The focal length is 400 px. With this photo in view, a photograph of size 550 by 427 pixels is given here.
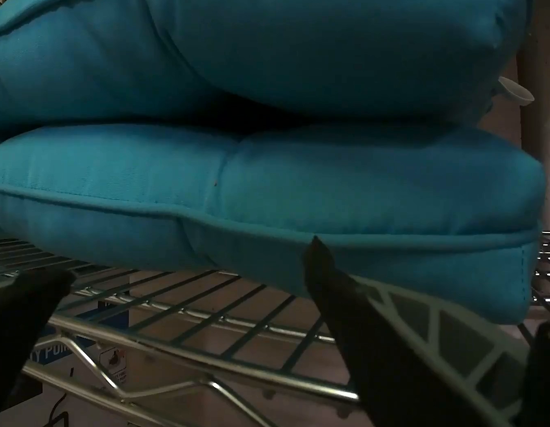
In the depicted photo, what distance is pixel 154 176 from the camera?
188mm

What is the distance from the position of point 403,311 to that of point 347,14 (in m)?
0.086

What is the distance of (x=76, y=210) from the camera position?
200 mm

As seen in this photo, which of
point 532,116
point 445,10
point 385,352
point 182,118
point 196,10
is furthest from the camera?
point 532,116

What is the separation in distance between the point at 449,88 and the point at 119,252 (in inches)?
6.62

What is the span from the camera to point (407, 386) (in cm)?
7.8

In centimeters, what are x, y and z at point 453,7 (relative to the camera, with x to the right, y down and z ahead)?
(5.1, -5.6, 10.8)

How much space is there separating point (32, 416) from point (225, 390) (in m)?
0.343

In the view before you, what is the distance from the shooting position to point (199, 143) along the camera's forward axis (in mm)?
189

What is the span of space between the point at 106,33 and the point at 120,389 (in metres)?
0.151

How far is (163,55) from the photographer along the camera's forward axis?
0.539 ft

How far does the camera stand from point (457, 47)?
0.115 meters

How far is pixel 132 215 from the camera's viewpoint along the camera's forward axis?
0.190m

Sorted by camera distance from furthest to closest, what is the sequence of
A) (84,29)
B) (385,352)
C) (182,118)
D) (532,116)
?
(532,116) → (182,118) → (84,29) → (385,352)

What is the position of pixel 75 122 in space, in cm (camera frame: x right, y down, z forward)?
(-12.8, -5.9, 23.6)

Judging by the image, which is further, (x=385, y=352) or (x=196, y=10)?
(x=196, y=10)

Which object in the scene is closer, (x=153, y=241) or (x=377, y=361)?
(x=377, y=361)

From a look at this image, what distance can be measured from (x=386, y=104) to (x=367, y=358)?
0.089 metres

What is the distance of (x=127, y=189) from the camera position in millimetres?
191

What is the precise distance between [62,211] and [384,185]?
0.548 ft

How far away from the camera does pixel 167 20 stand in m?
0.147

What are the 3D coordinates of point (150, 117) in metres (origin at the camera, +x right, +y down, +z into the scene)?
(-0.069, -0.055, 0.217)
